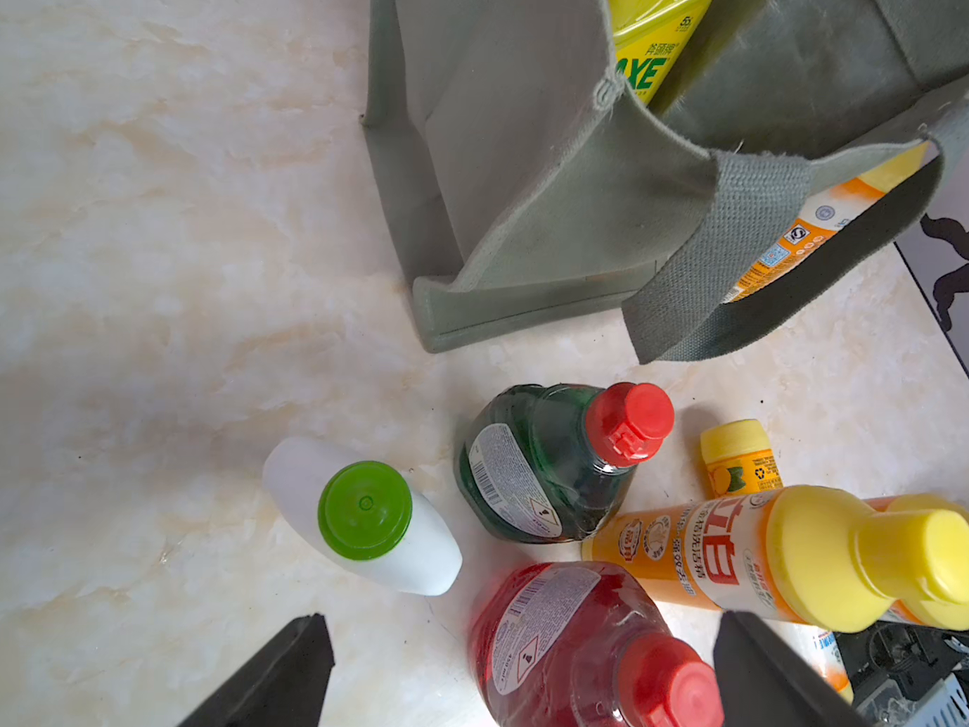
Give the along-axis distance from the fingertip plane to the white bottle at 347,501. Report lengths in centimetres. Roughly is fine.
5 centimetres

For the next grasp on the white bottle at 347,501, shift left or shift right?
Left

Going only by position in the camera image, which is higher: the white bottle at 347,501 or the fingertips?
The white bottle at 347,501

